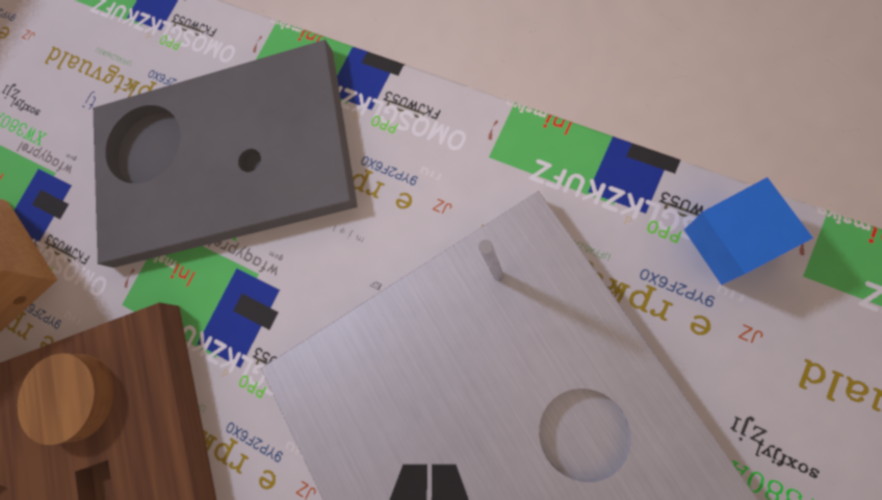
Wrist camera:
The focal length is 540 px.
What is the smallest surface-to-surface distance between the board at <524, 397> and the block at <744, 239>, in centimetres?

4.4 centimeters

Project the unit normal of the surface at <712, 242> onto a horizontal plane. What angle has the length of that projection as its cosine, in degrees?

0°

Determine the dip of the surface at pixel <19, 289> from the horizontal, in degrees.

90°

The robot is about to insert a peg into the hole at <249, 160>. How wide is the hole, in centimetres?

1.3 centimeters

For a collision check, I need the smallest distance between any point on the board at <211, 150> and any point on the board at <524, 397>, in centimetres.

4.8 centimeters

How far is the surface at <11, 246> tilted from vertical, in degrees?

0°

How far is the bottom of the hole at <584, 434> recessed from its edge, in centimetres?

0.7 centimeters

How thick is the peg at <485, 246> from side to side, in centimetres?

0.5 centimeters

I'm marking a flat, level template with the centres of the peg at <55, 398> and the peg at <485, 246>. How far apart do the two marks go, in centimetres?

21.8 centimeters

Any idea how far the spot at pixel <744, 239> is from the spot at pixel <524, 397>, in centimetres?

11.0 centimeters

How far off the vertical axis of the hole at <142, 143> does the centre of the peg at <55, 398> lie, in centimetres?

13.6 centimeters

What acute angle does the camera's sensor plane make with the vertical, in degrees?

74°

